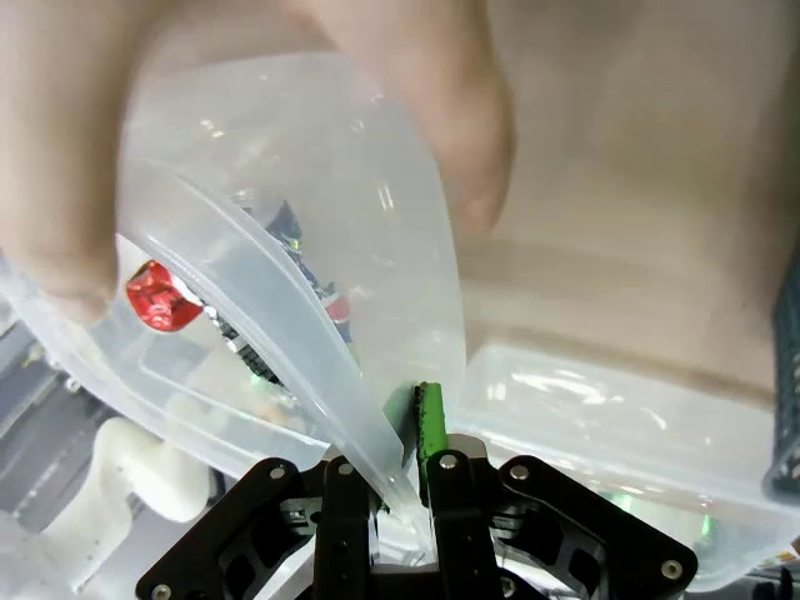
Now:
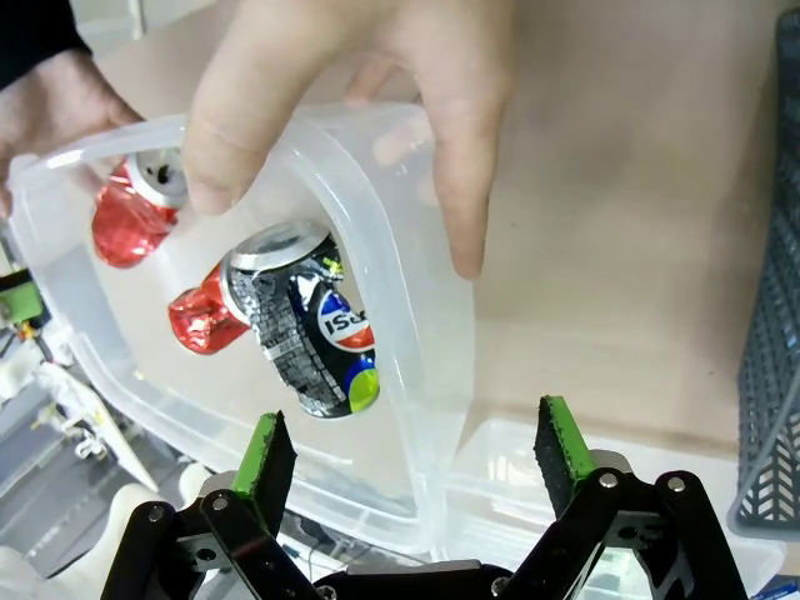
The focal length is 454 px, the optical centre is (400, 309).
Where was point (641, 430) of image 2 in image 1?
[659, 365]
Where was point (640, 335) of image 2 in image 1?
[667, 254]
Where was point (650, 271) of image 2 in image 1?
[684, 178]
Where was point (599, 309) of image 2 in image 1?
[621, 219]
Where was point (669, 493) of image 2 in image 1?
on the gripper
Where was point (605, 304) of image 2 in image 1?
[628, 213]
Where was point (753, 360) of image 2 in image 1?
[795, 297]
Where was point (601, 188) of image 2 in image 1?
[629, 73]
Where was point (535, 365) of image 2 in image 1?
[542, 283]
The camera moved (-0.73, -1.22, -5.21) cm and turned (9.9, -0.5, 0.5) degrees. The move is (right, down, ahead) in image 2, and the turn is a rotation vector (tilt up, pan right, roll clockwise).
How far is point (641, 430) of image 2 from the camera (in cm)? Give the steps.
Same point in image 1: (659, 365)
Lens distortion: too large to triangulate
Depth ≈ 34.2 cm
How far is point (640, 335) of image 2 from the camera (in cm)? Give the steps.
Same point in image 1: (667, 254)
Lens distortion: too large to triangulate
Depth ≈ 30.1 cm
